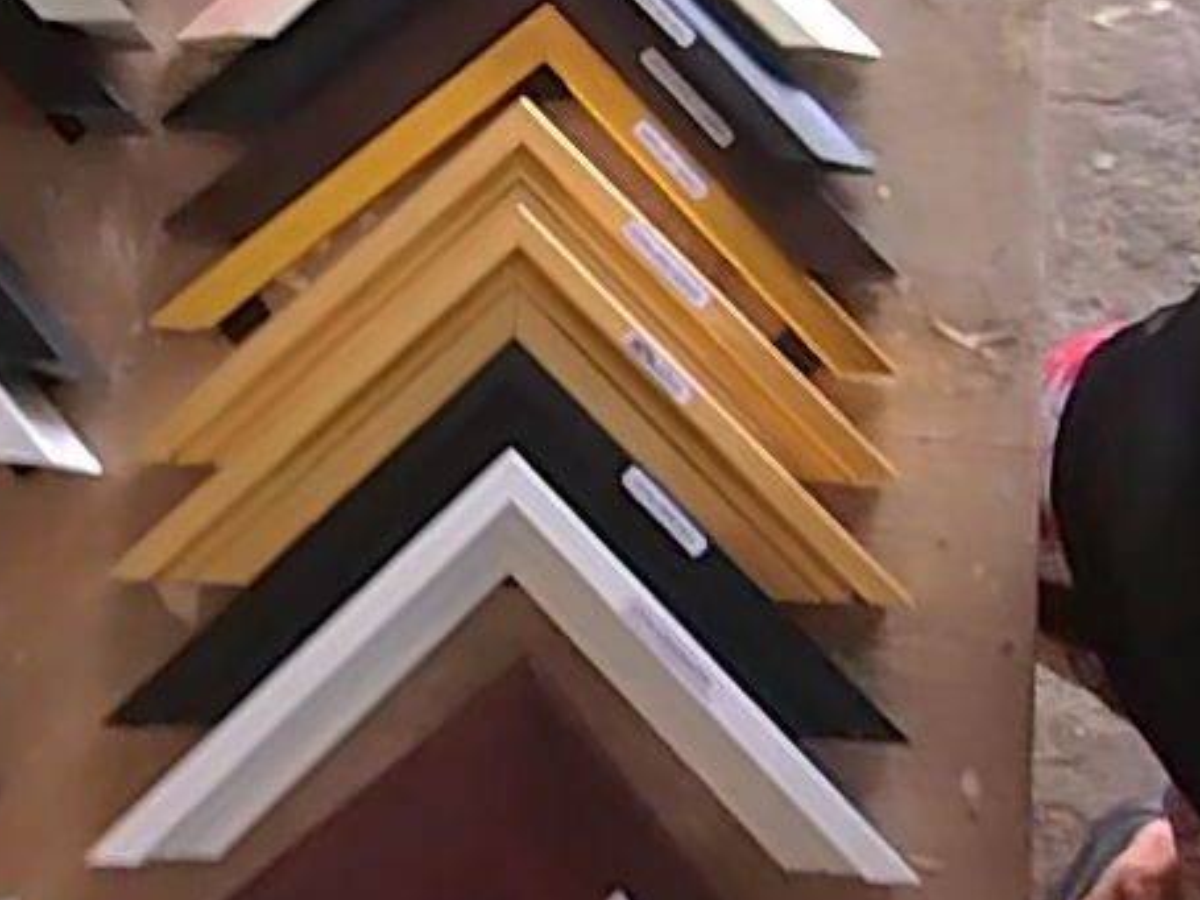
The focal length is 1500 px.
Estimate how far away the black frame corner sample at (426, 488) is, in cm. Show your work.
Opposite edges: (113, 718), (905, 739)
True size ≈ 29.2 cm
Size in pixels = √((905 - 113)² + (739 - 718)²) = 792 px
Depth = focal length · true size / size in pixels = 1500 · 29.2 / 792 = 55.3 cm
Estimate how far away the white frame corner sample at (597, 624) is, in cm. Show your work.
Opposite edges: (90, 852), (914, 868)
True size ≈ 29.0 cm
Size in pixels = √((914 - 90)² + (868 - 852)²) = 824 px
Depth = focal length · true size / size in pixels = 1500 · 29.0 / 824 = 52.8 cm
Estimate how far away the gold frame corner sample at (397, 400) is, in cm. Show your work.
Opposite edges: (122, 571), (903, 596)
True size ≈ 28.8 cm
Size in pixels = √((903 - 122)² + (596 - 571)²) = 781 px
Depth = focal length · true size / size in pixels = 1500 · 28.8 / 781 = 55.3 cm
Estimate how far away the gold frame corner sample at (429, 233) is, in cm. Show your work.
Opposite edges: (161, 426), (862, 454)
True size ≈ 26.9 cm
Size in pixels = √((862 - 161)² + (454 - 426)²) = 702 px
Depth = focal length · true size / size in pixels = 1500 · 26.9 / 702 = 57.5 cm
